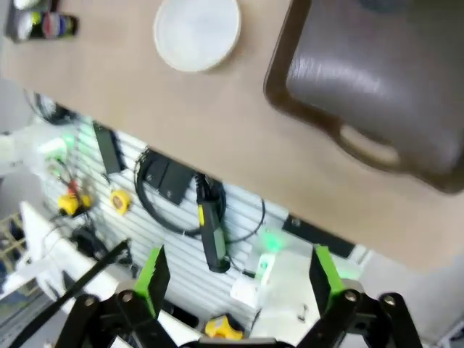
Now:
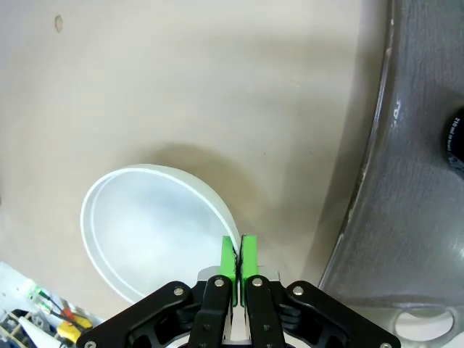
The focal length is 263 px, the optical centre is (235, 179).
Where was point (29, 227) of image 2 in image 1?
[95, 49]
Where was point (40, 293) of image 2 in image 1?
[58, 159]
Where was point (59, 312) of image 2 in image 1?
[67, 180]
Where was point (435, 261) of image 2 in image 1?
[367, 76]
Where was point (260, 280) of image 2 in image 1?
on the gripper
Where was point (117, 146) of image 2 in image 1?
out of view
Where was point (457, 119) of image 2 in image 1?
out of view
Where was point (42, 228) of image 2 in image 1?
[107, 46]
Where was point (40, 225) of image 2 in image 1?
[107, 45]
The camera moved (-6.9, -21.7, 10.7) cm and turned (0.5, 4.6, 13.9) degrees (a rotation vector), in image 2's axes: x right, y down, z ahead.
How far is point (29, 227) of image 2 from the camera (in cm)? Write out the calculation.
Match in image 1: (95, 49)
Lens distortion: too large to triangulate
Depth by eye ≈ 25.4 cm
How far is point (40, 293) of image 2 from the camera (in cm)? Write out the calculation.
Match in image 1: (58, 159)
Lens distortion: too large to triangulate
Depth by eye ≈ 50.5 cm
